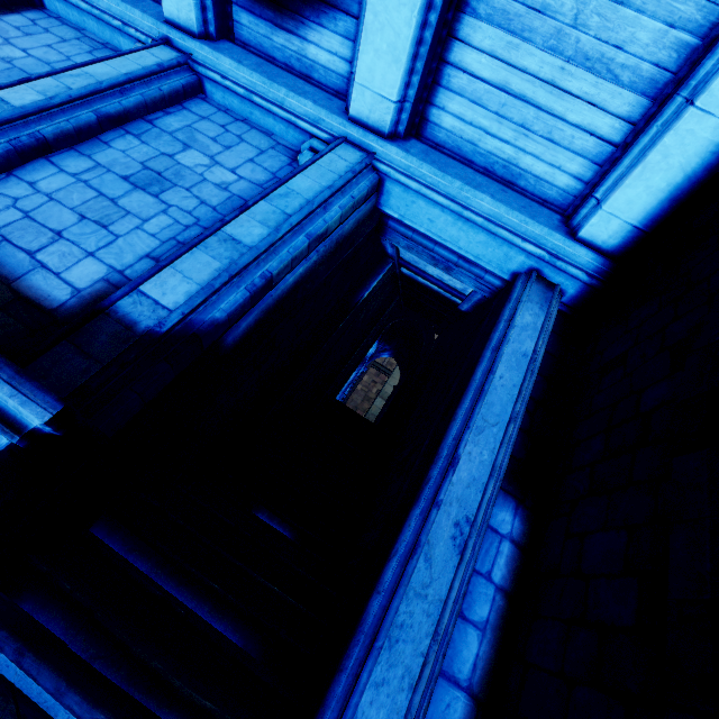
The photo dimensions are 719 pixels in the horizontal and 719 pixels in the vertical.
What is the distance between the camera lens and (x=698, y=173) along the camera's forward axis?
3463 millimetres

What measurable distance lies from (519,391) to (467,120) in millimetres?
3492

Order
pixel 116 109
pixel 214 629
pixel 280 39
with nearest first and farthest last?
pixel 214 629 → pixel 116 109 → pixel 280 39

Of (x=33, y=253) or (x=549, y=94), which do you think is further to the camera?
(x=549, y=94)

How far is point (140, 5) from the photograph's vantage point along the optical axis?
5.27m

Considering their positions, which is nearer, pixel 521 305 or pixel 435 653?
pixel 435 653

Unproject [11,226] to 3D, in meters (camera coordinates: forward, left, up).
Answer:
(3.52, 3.40, 1.30)

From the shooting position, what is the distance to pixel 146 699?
2262mm

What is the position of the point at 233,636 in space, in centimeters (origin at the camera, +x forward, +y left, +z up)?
(298, 105, -229)

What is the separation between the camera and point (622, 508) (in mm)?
2645

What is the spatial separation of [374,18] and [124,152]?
3288 mm

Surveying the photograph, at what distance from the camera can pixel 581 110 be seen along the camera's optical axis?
13.0 ft

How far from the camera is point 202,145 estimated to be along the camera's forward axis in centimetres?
477

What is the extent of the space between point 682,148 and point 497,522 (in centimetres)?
393

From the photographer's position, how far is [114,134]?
4.52 metres

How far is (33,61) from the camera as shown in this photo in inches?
195

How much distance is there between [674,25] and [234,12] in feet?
17.4

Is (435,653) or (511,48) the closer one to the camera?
(435,653)

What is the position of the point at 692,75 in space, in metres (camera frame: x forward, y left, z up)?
(3.18, -2.94, 2.51)

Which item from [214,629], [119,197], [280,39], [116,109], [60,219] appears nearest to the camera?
[214,629]

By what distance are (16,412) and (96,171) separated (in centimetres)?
334

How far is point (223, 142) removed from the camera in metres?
4.90

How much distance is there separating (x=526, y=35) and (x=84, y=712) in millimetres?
6475
